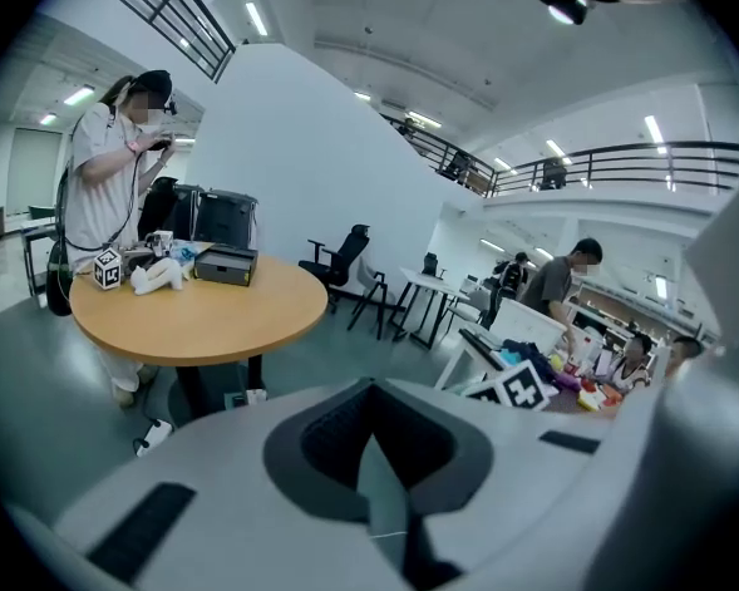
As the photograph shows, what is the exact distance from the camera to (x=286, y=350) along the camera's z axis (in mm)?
1394

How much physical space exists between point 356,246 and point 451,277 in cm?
416.7

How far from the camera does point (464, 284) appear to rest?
5535 millimetres

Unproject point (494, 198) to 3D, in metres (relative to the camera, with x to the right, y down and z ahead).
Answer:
(2.926, -2.242, 3.597)

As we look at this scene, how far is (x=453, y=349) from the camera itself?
7.357ft

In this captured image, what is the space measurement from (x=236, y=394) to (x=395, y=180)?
275.1 centimetres

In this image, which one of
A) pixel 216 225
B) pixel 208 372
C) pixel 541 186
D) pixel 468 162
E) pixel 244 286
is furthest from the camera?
pixel 468 162

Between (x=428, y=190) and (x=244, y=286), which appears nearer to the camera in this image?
(x=244, y=286)

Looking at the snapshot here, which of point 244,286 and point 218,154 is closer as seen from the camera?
point 244,286

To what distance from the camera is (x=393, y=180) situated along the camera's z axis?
7.428ft

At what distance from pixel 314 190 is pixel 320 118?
94.0cm

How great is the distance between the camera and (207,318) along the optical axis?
0.38 m

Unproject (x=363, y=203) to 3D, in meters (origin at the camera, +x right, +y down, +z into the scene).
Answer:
(-0.086, -1.191, 2.297)

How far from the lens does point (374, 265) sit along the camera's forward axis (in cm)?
260.1

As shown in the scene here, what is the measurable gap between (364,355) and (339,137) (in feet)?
8.36

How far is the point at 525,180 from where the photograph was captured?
110.78 inches

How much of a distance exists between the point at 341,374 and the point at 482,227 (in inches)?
221.47

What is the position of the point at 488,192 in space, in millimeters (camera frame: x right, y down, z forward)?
(2999, -2580, 3889)

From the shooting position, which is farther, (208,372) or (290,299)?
(208,372)

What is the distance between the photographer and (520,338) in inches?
28.92

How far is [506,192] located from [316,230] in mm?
4537

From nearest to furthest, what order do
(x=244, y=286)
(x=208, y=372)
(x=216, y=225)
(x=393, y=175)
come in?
(x=244, y=286) < (x=208, y=372) < (x=216, y=225) < (x=393, y=175)

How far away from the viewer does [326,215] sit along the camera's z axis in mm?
2252
